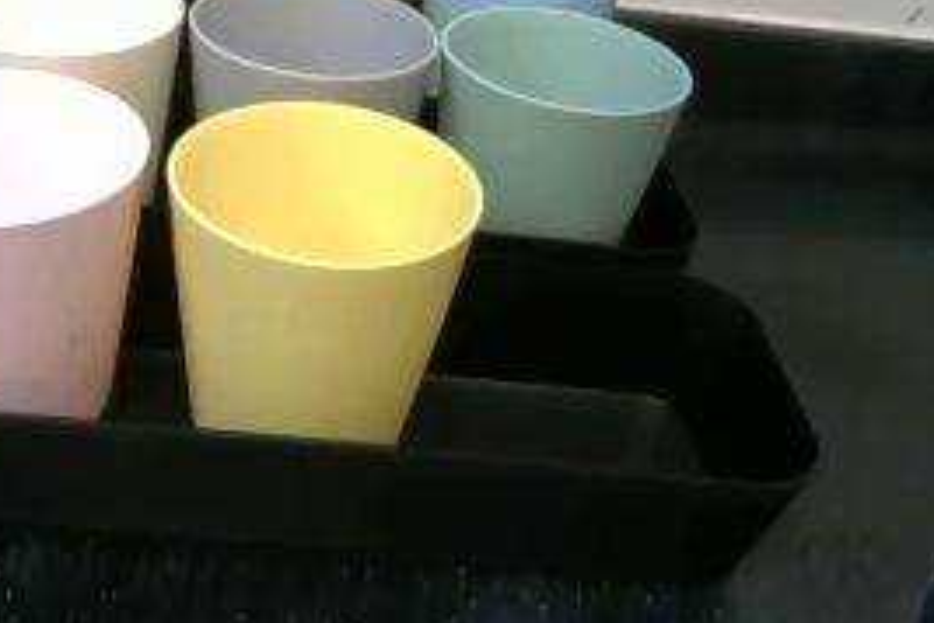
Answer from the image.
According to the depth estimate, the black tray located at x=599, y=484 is 26.4 centimeters from the camera.
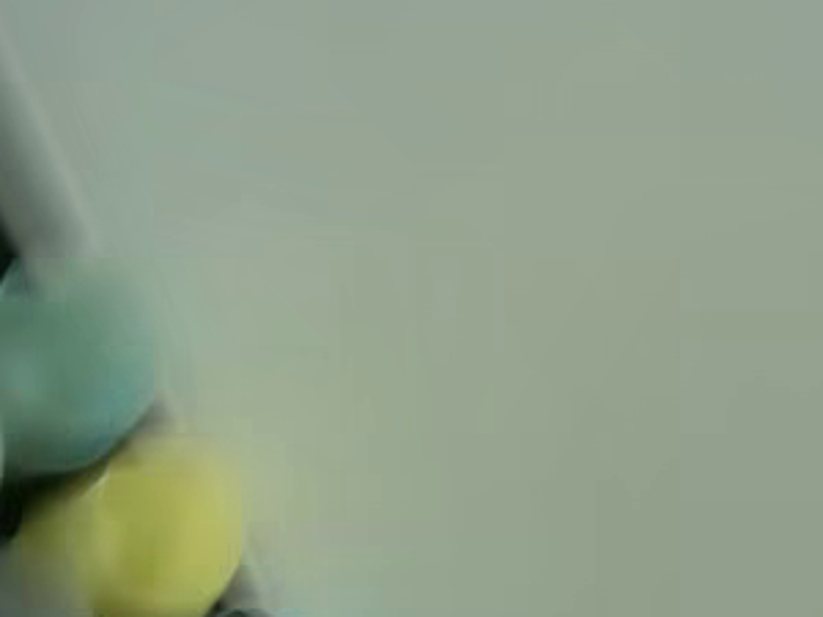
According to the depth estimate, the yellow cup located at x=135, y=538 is 39.8 centimeters from the camera.
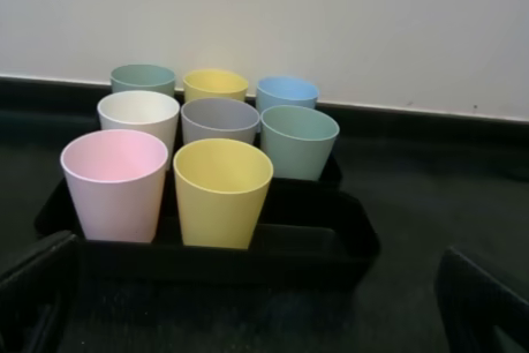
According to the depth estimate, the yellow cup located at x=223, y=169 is 32.0 centimeters from the camera.
